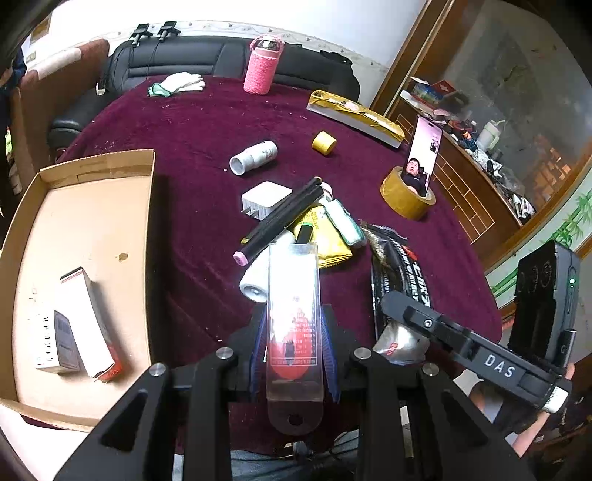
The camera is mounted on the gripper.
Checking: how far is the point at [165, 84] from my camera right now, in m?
0.41 metres
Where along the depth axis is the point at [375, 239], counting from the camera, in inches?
7 inches
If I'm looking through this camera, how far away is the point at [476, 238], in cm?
82 centimetres
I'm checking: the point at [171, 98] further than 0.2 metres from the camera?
Yes
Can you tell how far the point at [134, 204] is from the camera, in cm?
22 centimetres
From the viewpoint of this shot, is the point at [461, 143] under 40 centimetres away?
No
